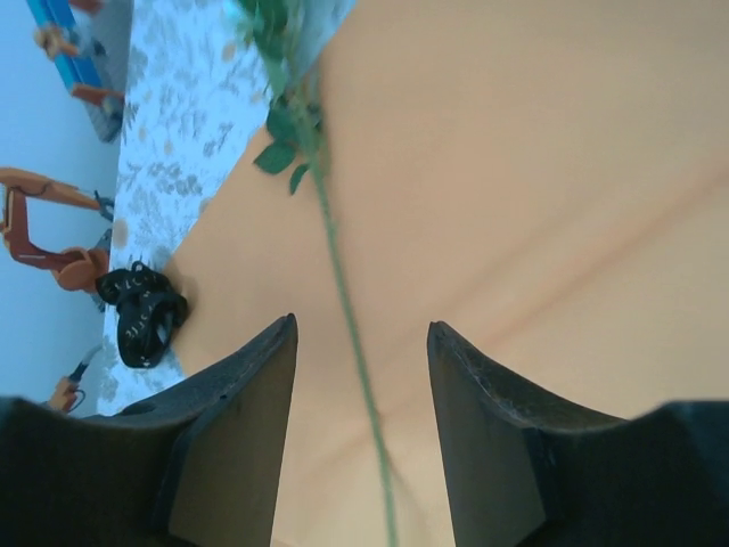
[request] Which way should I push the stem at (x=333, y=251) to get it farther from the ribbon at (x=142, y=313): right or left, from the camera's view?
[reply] right
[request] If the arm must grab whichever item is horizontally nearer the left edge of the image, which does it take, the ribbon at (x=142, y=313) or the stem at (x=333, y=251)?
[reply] the ribbon
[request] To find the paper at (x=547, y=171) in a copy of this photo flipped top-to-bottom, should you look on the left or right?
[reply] right
